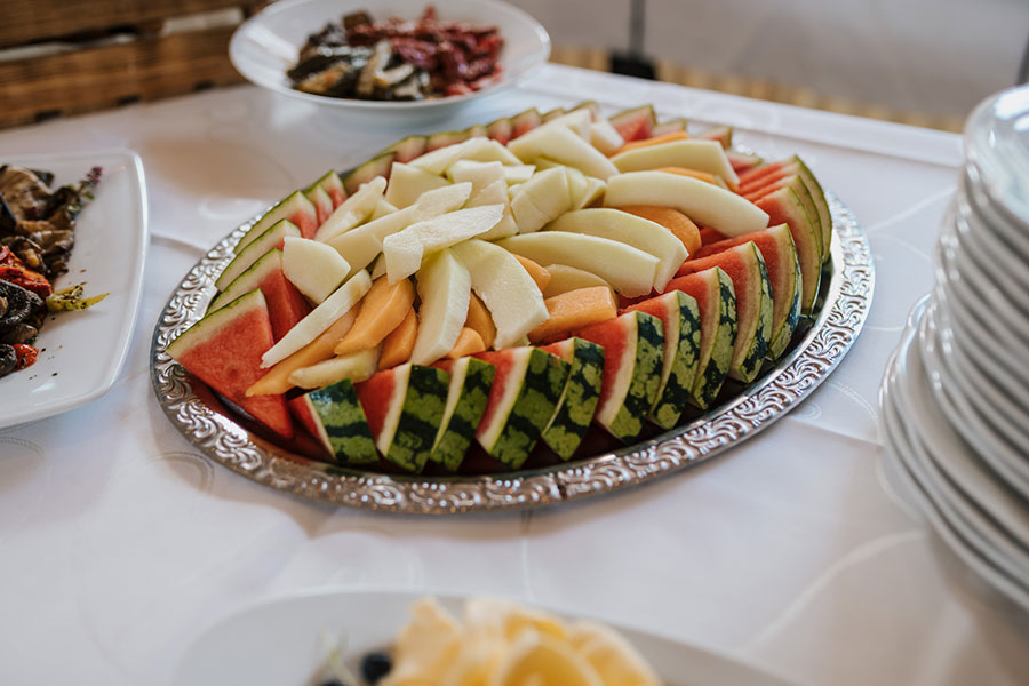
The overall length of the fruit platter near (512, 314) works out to 50.7 cm.
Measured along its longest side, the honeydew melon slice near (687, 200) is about 12.6 cm.
